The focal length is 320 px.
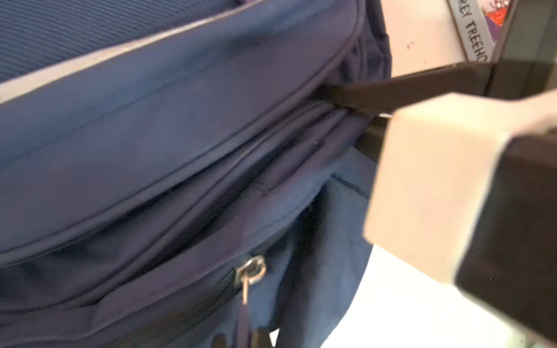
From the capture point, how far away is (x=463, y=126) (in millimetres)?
69

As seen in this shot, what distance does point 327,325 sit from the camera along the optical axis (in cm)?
16.8

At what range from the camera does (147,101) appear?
12.0cm

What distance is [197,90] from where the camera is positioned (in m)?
0.131

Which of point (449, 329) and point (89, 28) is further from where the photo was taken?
point (449, 329)

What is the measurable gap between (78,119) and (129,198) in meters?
0.033

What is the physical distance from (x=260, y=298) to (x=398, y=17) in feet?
0.719

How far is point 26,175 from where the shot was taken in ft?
0.317

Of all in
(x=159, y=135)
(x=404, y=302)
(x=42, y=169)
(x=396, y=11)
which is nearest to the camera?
(x=42, y=169)

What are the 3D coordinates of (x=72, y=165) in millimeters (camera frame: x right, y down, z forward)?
(-75, -3, 104)

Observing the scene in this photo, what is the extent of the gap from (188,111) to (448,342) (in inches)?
8.56

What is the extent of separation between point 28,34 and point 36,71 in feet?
0.042

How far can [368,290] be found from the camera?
0.213 m

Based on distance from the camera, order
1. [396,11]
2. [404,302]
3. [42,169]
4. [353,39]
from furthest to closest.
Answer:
1. [396,11]
2. [404,302]
3. [353,39]
4. [42,169]

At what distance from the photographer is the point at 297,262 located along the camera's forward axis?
0.169m

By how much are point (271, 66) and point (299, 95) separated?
0.018 meters

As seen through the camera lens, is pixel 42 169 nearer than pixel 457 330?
Yes

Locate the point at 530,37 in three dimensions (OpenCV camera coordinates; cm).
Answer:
(8.4, -4.3, 12.5)

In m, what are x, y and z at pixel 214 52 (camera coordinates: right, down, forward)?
(-0.028, -0.049, 0.135)

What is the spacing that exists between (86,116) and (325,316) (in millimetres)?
141

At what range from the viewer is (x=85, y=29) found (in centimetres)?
11.2

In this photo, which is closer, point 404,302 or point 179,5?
point 179,5

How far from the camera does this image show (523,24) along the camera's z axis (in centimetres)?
12.6
